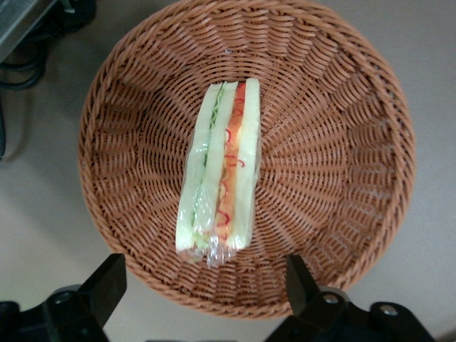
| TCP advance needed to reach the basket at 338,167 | 11 centimetres |
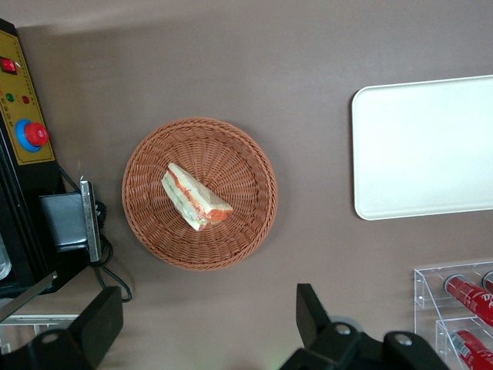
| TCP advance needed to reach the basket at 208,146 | 44 centimetres |
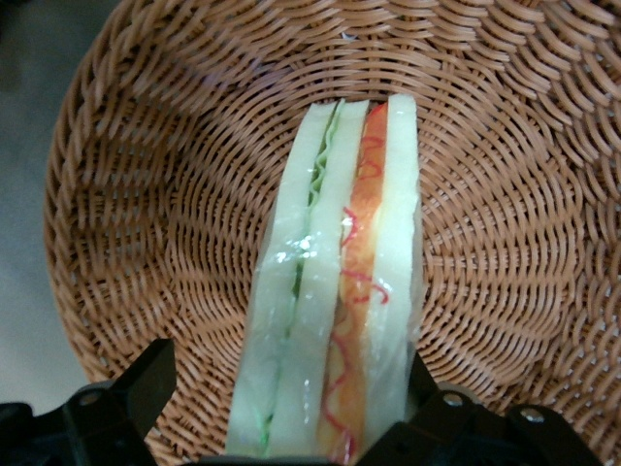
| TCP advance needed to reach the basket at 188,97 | 3 centimetres |
